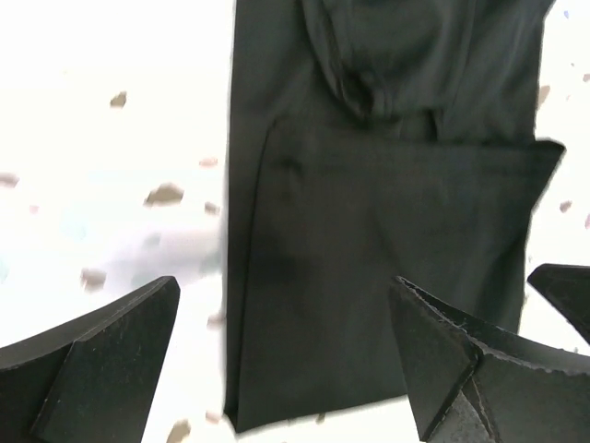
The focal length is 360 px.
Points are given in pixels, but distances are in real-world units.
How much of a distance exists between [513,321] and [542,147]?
0.442 feet

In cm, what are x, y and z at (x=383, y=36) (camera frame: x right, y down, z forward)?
(4.7, -10.7, 20.3)

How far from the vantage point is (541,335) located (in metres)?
0.33

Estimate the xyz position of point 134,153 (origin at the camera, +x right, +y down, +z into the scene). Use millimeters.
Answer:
(-79, -33, 169)

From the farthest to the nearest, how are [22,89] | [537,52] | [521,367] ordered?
[537,52] > [22,89] > [521,367]

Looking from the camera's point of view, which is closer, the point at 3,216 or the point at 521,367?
the point at 521,367

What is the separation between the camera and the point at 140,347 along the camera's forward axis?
112mm

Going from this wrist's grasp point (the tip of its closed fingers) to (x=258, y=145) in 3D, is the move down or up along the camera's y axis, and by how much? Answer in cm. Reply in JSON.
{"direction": "up", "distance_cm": 6.6}

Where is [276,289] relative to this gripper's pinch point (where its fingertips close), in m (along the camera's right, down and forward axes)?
(-0.006, 0.013, 0.060)

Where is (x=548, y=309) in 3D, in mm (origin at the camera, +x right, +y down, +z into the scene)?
(226, 78, 324)

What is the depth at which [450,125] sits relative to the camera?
0.790 ft

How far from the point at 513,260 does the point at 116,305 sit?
278 millimetres

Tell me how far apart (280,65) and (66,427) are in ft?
0.57

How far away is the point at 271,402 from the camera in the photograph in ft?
0.72

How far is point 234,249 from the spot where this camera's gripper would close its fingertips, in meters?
0.06

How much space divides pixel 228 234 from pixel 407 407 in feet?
0.64

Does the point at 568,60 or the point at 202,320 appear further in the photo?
the point at 568,60

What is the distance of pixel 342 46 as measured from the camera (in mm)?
197

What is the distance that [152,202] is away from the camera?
0.18 metres

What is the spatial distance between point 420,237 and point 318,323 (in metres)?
0.09

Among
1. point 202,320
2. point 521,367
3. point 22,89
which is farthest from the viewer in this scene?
point 202,320

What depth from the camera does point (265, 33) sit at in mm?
182

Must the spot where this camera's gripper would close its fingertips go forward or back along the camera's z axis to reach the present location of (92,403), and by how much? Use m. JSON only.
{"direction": "back", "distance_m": 0.062}

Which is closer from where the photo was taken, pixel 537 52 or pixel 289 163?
pixel 289 163

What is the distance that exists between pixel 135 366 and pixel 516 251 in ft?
0.91

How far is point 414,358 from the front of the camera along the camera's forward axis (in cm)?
11.6

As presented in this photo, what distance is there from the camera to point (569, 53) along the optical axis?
281mm
